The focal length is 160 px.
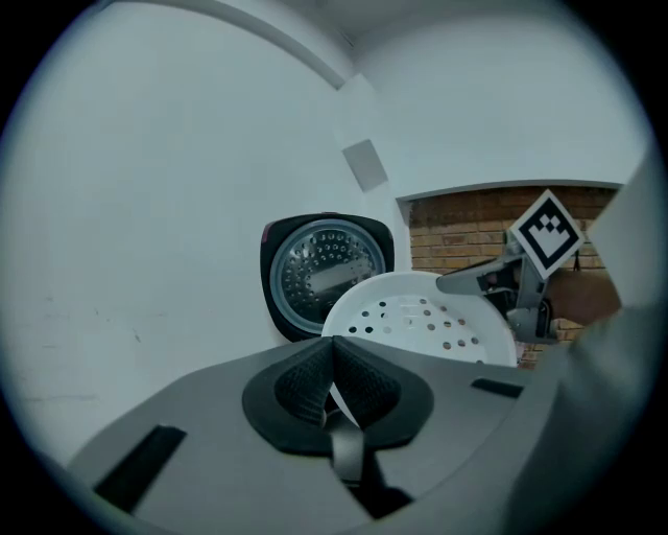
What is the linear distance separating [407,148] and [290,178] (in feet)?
1.945

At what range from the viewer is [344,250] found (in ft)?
0.992

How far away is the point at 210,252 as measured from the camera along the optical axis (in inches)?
11.40

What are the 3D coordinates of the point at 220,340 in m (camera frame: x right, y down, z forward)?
(-0.251, 0.175, 0.295)

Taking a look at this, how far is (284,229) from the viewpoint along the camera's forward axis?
0.259 m

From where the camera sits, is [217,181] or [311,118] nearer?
[217,181]

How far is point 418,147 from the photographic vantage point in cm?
58.3

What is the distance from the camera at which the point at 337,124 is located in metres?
0.619

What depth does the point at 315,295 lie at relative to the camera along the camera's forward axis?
12.03 inches

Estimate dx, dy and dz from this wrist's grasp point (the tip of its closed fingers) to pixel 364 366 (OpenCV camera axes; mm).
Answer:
(10, 1, -36)

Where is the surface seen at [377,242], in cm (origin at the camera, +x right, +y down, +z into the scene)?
(9.2, -4.1, 30.6)

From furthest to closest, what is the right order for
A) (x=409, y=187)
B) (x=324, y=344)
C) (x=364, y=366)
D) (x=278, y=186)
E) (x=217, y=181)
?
(x=409, y=187) > (x=278, y=186) > (x=217, y=181) > (x=324, y=344) > (x=364, y=366)

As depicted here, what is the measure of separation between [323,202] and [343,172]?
22.4 centimetres

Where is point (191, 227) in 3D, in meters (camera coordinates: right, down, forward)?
(-0.288, -0.075, 0.258)

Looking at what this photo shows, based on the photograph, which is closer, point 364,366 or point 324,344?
point 364,366

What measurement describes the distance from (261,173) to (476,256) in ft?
3.080

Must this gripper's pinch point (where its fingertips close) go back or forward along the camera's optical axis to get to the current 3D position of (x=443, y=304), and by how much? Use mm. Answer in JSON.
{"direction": "forward", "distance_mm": 98}

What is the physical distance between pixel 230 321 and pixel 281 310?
0.489ft

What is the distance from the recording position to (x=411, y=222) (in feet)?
2.633

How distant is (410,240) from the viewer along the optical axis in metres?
0.815

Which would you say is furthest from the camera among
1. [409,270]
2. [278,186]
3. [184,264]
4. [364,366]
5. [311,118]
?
[409,270]

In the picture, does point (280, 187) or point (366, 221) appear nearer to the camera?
point (366, 221)

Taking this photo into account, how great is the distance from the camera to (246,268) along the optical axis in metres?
0.352

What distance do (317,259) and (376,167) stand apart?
0.590 meters

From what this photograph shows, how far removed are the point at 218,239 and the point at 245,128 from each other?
321 mm

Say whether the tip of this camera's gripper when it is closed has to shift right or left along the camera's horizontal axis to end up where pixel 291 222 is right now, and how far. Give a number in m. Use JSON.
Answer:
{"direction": "left", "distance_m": 0.075}

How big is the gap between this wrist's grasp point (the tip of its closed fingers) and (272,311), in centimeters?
20.4
